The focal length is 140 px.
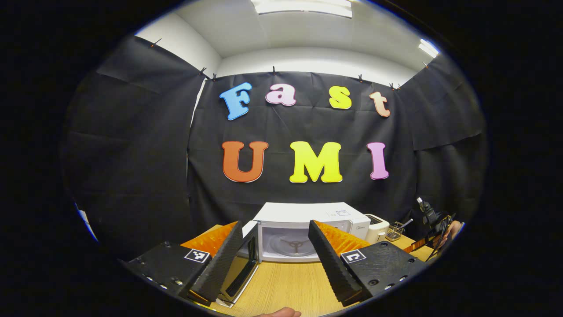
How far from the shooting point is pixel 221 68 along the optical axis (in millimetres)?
1222

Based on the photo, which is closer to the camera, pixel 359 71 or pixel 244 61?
pixel 359 71

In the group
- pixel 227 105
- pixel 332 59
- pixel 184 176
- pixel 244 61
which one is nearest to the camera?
pixel 184 176

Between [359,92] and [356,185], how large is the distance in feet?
2.863

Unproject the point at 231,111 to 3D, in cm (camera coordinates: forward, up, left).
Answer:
(94.5, 41.6, 36.5)

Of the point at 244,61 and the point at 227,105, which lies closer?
the point at 227,105

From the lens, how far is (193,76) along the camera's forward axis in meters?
0.816

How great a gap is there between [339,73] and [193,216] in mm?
1860

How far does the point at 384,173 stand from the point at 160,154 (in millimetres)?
1523

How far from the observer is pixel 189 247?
67 mm

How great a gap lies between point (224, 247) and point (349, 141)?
0.982 metres

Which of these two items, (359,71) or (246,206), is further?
(359,71)

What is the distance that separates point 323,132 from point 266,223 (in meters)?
0.746

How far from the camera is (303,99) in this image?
3.088 ft

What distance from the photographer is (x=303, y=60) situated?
3.608 feet

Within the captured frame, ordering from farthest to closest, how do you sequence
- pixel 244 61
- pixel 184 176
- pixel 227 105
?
1. pixel 244 61
2. pixel 227 105
3. pixel 184 176

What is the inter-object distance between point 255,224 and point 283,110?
0.836 meters

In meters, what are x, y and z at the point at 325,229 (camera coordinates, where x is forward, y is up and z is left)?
(0.120, -0.077, -0.045)

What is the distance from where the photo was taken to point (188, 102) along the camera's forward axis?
838mm

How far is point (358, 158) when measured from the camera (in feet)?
2.786

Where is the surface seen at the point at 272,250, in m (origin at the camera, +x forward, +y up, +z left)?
(0.460, -0.412, 0.033)

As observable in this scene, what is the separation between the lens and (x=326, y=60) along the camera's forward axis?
3.479 ft

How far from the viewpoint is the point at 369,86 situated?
933 mm
